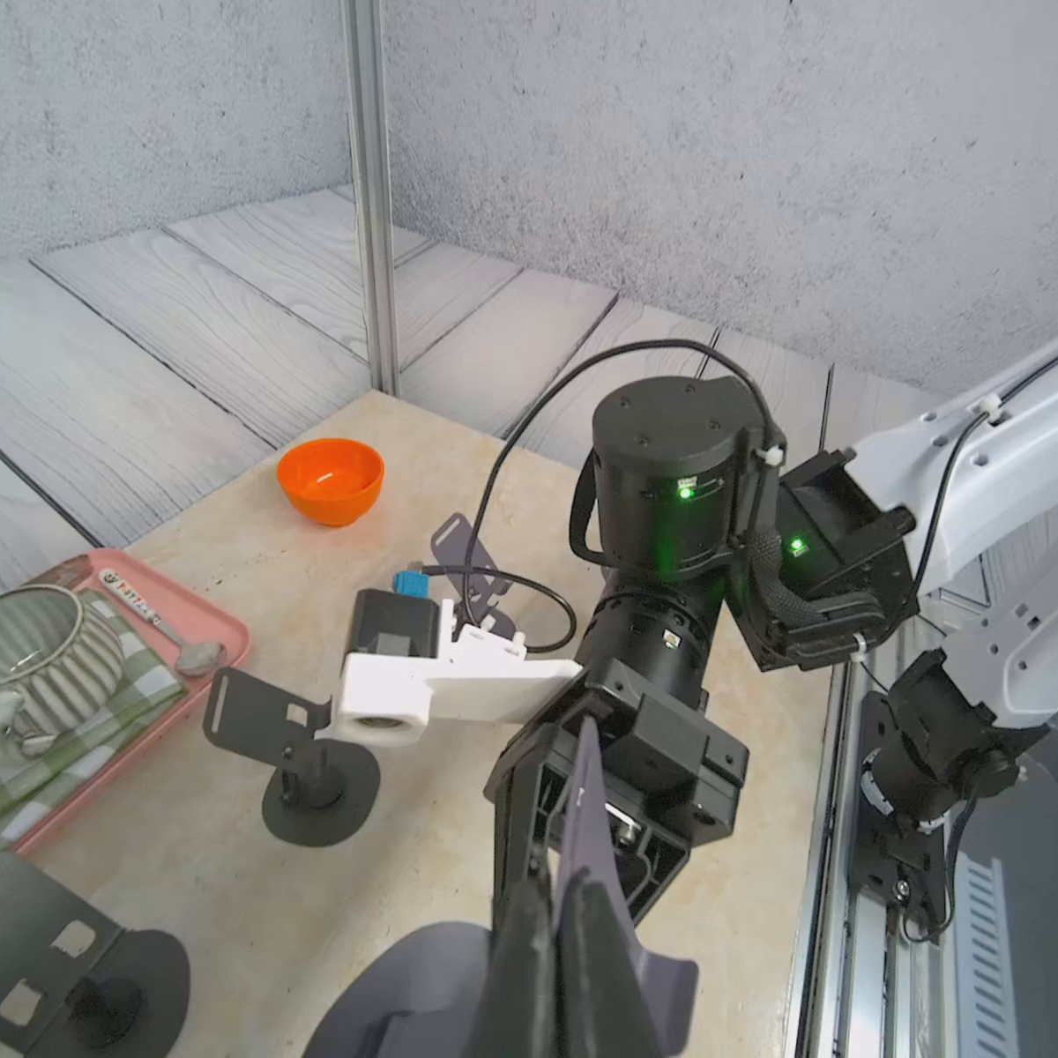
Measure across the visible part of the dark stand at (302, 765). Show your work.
Physical size ≈ 14.3 cm
Opposite edges: (238, 670), (350, 836)
Size in pixels = √((350 - 238)² + (836 - 670)²) = 200 px
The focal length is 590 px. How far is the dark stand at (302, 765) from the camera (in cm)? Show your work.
Distance = focal length · physical size / size in pixels = 590 · 14.3 / 200 = 42.2 cm
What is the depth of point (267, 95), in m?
0.59
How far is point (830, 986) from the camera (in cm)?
41.1
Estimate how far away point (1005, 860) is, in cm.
49.2
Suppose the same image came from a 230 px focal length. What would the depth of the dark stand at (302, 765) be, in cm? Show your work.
Distance = focal length · physical size / size in pixels = 230 · 14.3 / 200 = 16.4 cm
